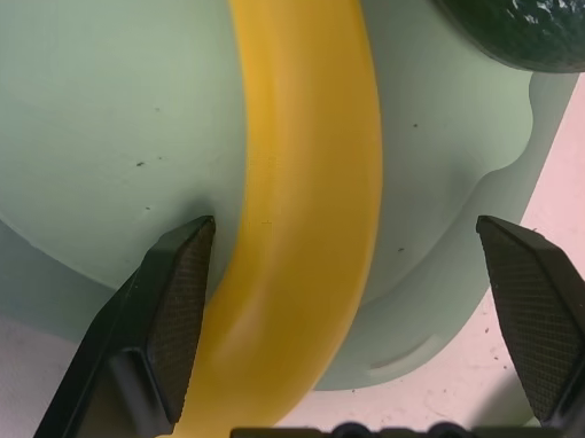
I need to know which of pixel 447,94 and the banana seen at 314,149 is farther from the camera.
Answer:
Farther: pixel 447,94
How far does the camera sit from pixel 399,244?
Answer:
Its depth is about 15.7 cm.
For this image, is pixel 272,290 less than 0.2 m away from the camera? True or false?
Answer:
true
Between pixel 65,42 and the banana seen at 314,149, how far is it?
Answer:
Approximately 7.5 cm.
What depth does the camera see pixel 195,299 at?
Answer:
I'd say 11.4 cm.
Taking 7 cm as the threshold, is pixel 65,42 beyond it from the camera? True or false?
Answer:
true
